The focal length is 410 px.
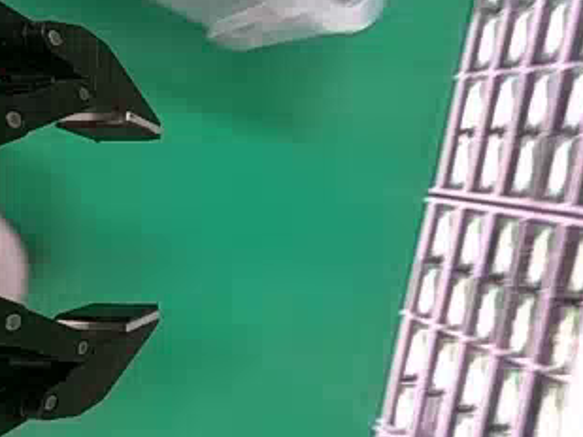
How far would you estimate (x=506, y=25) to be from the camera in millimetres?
491

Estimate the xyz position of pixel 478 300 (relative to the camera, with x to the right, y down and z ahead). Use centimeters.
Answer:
(22.4, 9.8, 46.7)

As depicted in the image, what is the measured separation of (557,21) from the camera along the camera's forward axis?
0.443m

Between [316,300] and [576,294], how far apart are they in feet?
0.891

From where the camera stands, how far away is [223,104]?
0.354 meters

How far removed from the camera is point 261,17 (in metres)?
0.266

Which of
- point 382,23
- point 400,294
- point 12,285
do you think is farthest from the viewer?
point 400,294

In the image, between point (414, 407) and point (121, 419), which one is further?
point (414, 407)

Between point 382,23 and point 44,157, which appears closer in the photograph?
point 44,157

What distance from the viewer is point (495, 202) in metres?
0.473

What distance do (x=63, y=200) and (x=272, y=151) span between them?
0.576 feet

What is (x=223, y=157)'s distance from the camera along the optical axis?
0.362 m

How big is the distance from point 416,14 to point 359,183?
219 mm

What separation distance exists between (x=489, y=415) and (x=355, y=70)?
41.7cm

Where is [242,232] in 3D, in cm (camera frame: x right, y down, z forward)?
(-4.4, 1.3, 38.5)

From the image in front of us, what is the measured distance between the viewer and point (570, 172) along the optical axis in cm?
40.9

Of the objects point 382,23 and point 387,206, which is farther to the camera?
point 387,206

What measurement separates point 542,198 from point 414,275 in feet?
0.626

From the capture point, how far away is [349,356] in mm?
506

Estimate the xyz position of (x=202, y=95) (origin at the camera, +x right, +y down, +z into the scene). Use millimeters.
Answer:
(-71, -101, 342)

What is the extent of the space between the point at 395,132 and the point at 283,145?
6.57 inches

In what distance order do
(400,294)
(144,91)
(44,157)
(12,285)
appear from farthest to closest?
(400,294) > (144,91) > (44,157) > (12,285)

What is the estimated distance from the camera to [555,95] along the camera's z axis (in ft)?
1.421
